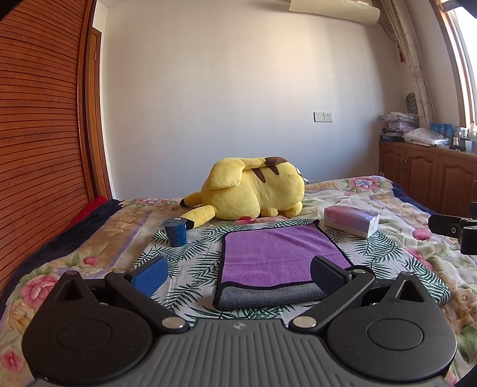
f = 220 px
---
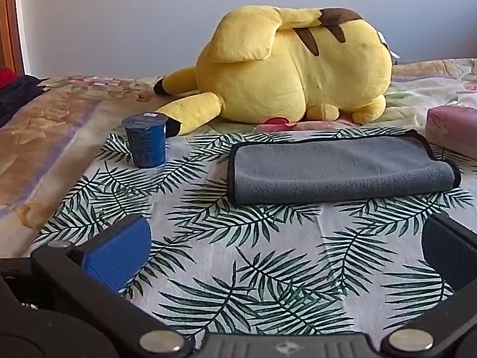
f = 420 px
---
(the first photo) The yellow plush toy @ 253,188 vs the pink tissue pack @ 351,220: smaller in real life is the pink tissue pack.
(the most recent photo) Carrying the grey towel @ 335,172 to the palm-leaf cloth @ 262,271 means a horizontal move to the left in the frame.
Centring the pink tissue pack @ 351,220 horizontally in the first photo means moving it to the left.
